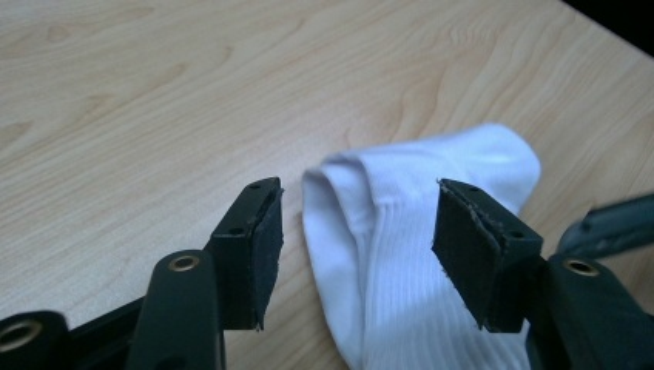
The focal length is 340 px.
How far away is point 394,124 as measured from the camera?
8.37 inches

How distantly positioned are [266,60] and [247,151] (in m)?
0.075

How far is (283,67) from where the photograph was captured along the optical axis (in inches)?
8.65

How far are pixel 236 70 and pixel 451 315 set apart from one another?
18.1 centimetres

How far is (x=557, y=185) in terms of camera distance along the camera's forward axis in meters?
0.213

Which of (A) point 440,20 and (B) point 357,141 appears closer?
(B) point 357,141

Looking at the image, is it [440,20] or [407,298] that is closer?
[407,298]

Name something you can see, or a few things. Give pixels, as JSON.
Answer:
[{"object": "white ribbed sock", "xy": [431, 255]}]

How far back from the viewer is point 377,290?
0.129 meters

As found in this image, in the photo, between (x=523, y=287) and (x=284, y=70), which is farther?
(x=284, y=70)

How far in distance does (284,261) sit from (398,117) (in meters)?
0.120

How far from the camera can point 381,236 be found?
13.5cm

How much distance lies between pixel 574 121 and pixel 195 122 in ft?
0.885

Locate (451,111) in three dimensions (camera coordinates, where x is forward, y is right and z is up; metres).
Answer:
(0.230, 0.085, 0.051)

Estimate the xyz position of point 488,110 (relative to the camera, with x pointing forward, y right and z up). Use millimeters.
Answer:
(238, 115, 54)

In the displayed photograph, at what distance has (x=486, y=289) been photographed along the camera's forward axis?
0.228ft

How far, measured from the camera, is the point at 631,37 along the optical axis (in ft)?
1.121

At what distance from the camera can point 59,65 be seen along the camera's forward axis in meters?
0.185
